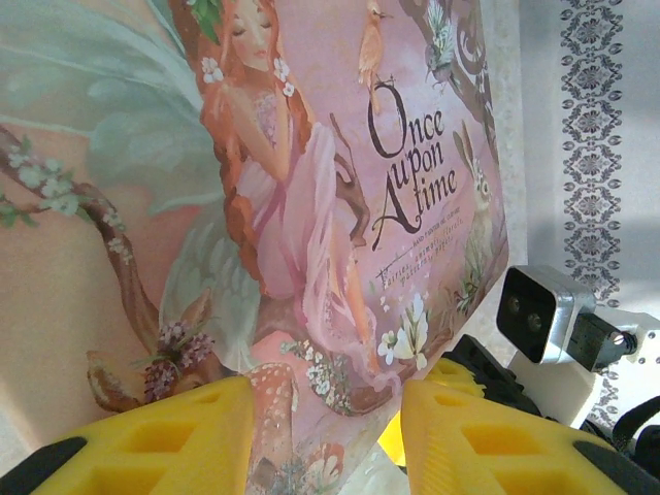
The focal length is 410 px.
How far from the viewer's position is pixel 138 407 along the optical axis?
0.075 m

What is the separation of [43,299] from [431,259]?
0.147 meters

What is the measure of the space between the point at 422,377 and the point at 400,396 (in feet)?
0.059

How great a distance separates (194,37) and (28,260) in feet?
0.187

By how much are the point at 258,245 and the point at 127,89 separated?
46mm

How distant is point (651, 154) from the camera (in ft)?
1.752

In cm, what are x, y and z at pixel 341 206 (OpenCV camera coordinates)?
(0.6, -1.4, 13.2)

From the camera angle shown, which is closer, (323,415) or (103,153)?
(103,153)

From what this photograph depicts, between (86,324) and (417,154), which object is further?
(417,154)

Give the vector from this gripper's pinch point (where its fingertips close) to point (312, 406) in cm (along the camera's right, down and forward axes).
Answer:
(-0.4, 1.3, 3.0)

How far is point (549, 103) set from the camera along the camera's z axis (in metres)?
0.595

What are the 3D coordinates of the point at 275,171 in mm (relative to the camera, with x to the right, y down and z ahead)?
(-13, -21, 109)

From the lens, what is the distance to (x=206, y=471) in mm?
62

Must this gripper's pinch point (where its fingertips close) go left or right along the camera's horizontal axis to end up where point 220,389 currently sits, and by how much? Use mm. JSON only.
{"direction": "left", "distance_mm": 22}

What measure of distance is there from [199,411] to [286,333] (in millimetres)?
44

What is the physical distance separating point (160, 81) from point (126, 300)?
0.150 ft

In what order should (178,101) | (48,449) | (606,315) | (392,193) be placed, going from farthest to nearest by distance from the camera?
(606,315)
(392,193)
(178,101)
(48,449)

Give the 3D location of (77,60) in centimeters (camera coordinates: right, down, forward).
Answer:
(-4.4, -3.4, 7.2)

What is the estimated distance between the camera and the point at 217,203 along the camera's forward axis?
0.315ft

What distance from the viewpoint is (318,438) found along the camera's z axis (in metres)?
0.126

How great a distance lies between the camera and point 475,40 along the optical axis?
0.205 meters

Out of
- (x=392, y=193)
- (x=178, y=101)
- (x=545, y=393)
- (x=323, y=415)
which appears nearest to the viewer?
(x=178, y=101)

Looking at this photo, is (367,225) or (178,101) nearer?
(178,101)

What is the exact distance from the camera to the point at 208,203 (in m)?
0.094

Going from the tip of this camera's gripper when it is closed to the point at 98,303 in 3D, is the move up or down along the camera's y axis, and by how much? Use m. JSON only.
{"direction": "up", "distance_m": 0.024}

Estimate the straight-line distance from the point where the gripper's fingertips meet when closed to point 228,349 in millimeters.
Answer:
27

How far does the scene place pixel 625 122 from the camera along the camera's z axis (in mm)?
544
